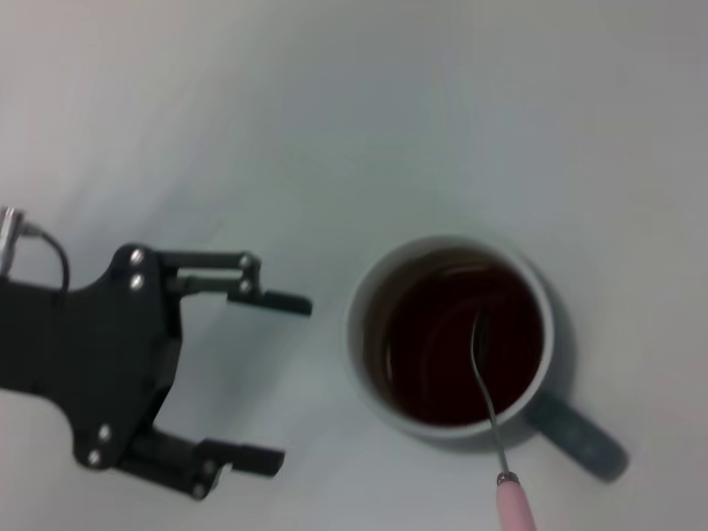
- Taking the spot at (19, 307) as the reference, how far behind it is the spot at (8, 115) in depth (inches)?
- The spot at (8, 115) is farther by 7.6 inches.
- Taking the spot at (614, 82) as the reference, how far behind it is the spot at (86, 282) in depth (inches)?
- The spot at (86, 282) is farther by 2.7 inches.
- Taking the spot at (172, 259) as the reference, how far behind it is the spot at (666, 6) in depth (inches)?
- The spot at (666, 6) is farther by 2.8 inches.
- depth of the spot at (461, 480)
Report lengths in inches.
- Depth: 12.8 inches.
